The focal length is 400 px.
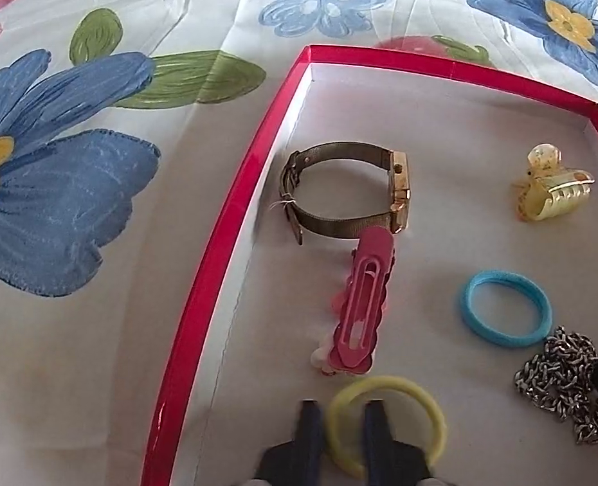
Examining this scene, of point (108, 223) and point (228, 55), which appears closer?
point (108, 223)

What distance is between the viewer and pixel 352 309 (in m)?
0.138

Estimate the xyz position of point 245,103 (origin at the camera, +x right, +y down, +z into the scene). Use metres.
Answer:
(-0.035, -0.088, 0.237)

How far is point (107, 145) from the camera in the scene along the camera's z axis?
200mm

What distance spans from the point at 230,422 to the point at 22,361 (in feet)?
0.310

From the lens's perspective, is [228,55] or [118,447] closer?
[118,447]

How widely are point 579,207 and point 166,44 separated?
0.984 feet

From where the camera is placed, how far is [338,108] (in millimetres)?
232

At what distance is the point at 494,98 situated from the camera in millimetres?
237

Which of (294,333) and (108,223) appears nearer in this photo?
(294,333)

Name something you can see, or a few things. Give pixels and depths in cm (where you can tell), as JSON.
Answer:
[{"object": "red-rimmed box", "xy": [231, 233], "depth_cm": 15.0}, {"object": "pink clip", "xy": [363, 297], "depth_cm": 14.0}, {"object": "blue hair tie", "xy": [505, 307]}, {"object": "silver chain", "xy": [559, 381]}, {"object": "yellow hair tie", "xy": [415, 410]}, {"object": "watch", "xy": [353, 188], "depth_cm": 18.9}]

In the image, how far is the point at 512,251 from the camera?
164 millimetres

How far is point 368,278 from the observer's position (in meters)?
0.144

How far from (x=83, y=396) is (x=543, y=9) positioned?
555 mm

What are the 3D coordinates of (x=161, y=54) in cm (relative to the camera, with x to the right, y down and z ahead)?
(-10.3, -14.1, 25.7)

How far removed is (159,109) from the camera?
0.730ft

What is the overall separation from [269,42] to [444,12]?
0.166 metres

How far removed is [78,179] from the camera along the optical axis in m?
0.185
